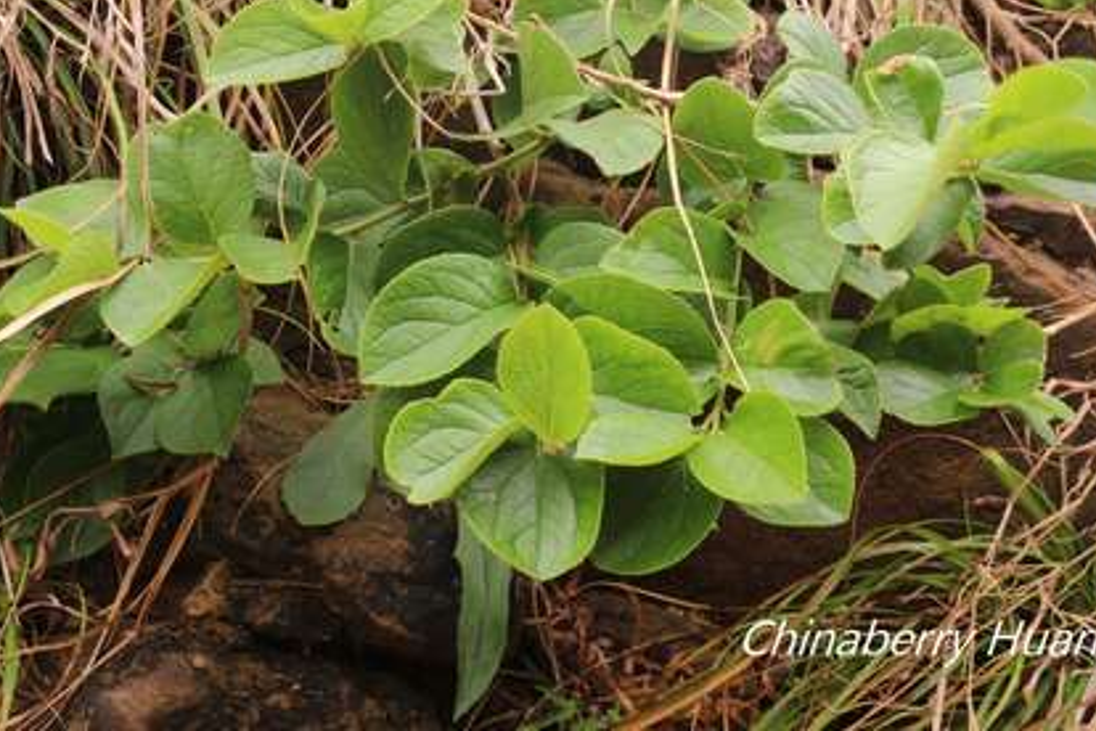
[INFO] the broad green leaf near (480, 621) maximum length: 3 inches
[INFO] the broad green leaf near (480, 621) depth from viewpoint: 38 inches
